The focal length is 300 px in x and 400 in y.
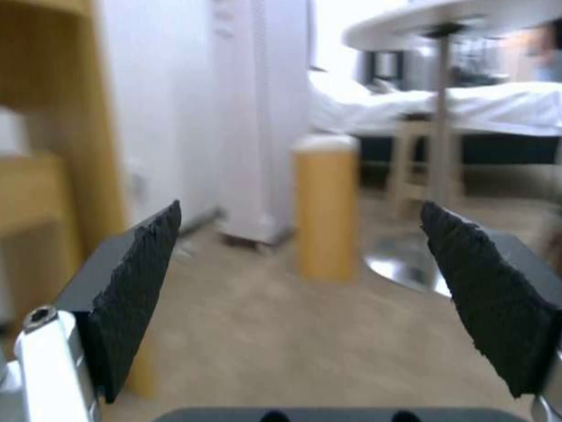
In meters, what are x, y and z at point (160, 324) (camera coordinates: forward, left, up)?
(1.018, 0.415, -0.295)

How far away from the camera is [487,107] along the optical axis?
1.901m

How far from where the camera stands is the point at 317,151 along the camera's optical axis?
1117 mm

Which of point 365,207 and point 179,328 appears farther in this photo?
point 365,207

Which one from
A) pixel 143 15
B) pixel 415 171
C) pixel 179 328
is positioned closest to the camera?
pixel 179 328

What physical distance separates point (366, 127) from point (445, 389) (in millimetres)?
1774

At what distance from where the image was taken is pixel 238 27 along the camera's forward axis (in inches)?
50.32

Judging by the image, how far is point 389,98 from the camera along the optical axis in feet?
7.112

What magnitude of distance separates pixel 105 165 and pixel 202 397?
48.1 cm

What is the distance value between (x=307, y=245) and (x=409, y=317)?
1.378 feet

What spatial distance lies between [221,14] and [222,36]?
0.228 ft

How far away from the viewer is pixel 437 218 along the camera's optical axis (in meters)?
0.115

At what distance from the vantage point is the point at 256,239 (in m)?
1.446

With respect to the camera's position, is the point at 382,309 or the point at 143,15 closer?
the point at 382,309

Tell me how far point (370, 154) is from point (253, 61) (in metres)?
1.339

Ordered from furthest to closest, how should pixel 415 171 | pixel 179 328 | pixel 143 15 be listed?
pixel 415 171, pixel 143 15, pixel 179 328

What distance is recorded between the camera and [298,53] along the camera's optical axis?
1.539 metres

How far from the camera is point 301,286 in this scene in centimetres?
117.7

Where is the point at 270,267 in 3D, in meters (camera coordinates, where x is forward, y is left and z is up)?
(1.329, 0.045, -0.191)

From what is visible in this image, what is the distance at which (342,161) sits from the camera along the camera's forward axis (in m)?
1.101

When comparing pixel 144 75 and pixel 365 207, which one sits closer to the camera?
pixel 144 75

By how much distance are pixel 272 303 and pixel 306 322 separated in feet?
0.510

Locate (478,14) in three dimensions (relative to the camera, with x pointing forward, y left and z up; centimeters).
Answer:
(93.7, -62.6, 46.6)
